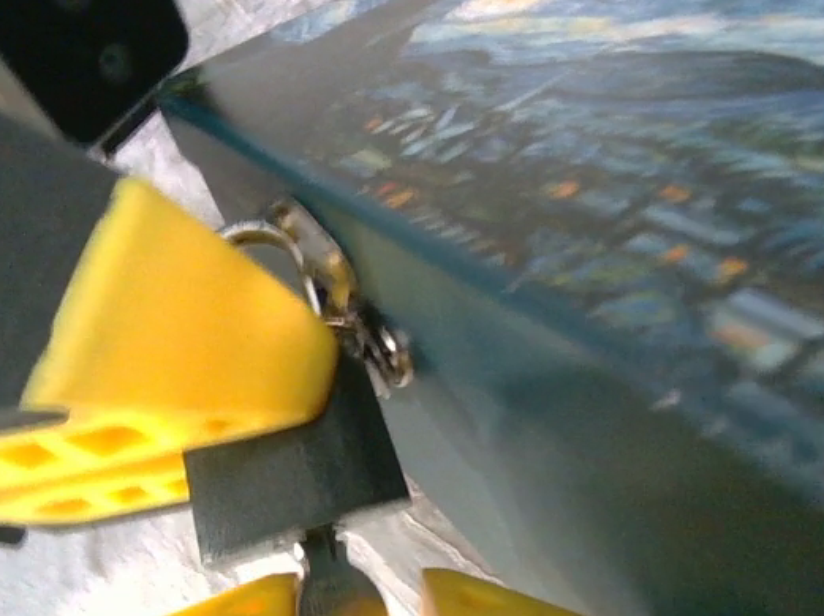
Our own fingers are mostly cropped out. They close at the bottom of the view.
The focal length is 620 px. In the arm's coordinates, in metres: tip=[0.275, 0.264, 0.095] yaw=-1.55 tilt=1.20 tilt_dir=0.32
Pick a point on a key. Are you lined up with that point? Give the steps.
Key: pixel (336, 604)
Spot straight below the gripper: (367, 603)
Error right in the image ~ 0.002 m
Error up in the image ~ -0.003 m
Image right, in the arm's axes = (cos(yaw), sin(yaw)) = (cos(-1.55), sin(-1.55)) = (0.021, -1.000)
Image up, in the arm's axes = (-sin(yaw), cos(yaw)) = (1.000, 0.021)
Move = error right * image right + error up * image up = 0.002 * (0.021, -1.000) + (-0.003) * (1.000, 0.021) = (-0.003, -0.002) m
Goal = tip + move = (0.275, 0.264) + (-0.003, -0.002) = (0.272, 0.262) m
Length of the move = sqrt((-0.003)**2 + (-0.002)**2) = 0.004 m
Lined up (within 0.02 m)? 0.004 < 0.02, so yes
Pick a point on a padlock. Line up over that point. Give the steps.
Padlock: pixel (294, 477)
Spot straight below the gripper: (367, 603)
Error right in the image ~ 0.002 m
Error up in the image ~ 0.013 m
Image right, in the arm's axes = (cos(yaw), sin(yaw)) = (cos(-1.55), sin(-1.55)) = (0.021, -1.000)
Image up, in the arm's axes = (-sin(yaw), cos(yaw)) = (1.000, 0.021)
Move = error right * image right + error up * image up = 0.002 * (0.021, -1.000) + 0.013 * (1.000, 0.021) = (0.013, -0.002) m
Goal = tip + move = (0.275, 0.264) + (0.013, -0.002) = (0.288, 0.262) m
Length of the move = sqrt(0.013**2 + (-0.002)**2) = 0.013 m
Lined up before the move (within 0.02 m)? 0.013 < 0.02, so yes
